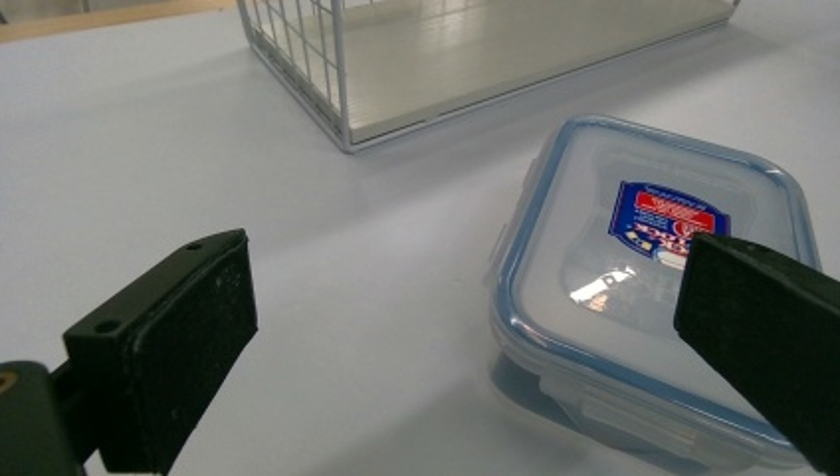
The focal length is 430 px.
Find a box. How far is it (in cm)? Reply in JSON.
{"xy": [595, 229], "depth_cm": 14.4}
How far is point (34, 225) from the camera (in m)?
0.196
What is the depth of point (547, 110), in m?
0.286
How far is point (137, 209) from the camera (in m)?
0.206
